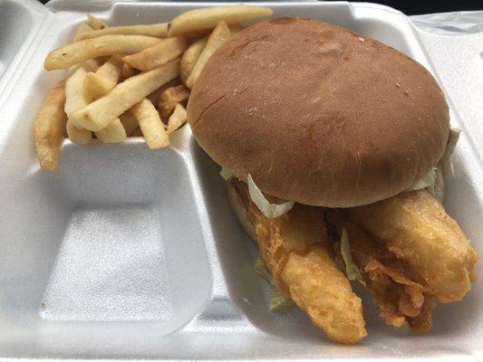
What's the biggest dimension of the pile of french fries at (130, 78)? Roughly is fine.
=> 134 mm
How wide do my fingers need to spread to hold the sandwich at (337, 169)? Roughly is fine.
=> 100 mm
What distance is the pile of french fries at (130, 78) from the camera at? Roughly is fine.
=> 386 mm
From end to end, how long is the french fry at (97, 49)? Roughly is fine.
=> 59 mm
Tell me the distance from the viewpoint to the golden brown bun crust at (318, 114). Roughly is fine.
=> 316 mm
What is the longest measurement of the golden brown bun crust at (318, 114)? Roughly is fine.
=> 110 mm
